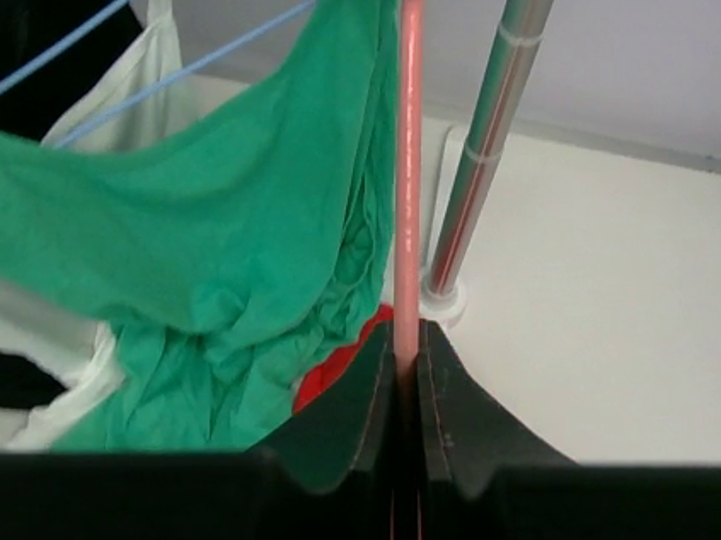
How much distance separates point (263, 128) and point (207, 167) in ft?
0.136

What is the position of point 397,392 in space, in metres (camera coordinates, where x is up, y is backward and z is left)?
(-0.020, -0.111, -0.006)

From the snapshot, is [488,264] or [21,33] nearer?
[21,33]

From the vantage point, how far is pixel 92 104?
40.6 cm

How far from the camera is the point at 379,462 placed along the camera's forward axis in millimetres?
77

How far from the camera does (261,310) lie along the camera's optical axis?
0.481 m

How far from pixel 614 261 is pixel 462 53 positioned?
25.9 cm

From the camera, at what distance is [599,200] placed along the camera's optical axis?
685mm

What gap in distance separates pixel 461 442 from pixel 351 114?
35.6 cm

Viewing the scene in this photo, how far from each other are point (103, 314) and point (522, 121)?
49.6cm

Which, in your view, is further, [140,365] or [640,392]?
[640,392]

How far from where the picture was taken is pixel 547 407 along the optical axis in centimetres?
59.0

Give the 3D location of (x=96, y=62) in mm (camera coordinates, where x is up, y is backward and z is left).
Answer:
(146, -478, 185)

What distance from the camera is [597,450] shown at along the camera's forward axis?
577 millimetres

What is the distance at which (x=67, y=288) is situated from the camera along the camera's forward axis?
1.172 feet

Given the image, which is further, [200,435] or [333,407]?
[200,435]

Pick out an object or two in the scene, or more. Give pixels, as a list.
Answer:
- bare pink hanger [409,99]

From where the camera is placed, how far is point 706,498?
0.031 metres
